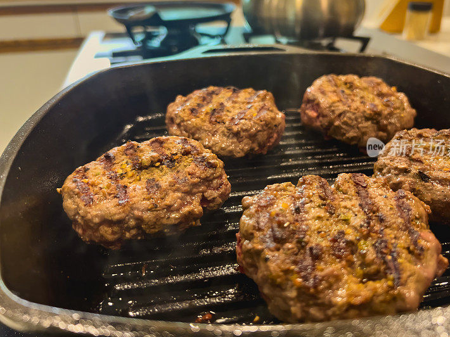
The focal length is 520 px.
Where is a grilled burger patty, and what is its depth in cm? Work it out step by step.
Pixel: (337, 247)
Edge pixels: (238, 242), (445, 259)
Size in pixels = √((445 - 238)² + (259 - 242)²) = 208 px
Real size ≈ 10.0 cm
Distance = focal length · real size / size in pixels = 520 · 10.0 / 208 = 25.0 cm
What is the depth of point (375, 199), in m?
0.270
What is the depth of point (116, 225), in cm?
27.2
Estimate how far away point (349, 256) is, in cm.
24.6
